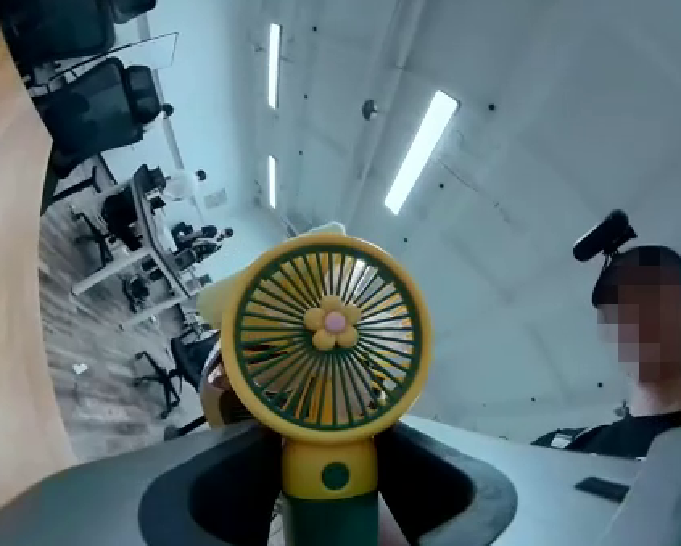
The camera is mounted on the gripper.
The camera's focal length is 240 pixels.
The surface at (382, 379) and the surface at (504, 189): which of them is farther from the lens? the surface at (504, 189)
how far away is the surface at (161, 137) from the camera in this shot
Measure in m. roughly 3.50 m
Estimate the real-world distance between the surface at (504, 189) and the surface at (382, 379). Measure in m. roughly 3.02 m
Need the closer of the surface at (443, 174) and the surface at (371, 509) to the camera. the surface at (371, 509)
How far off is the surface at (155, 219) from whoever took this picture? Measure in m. roughly 2.07 m
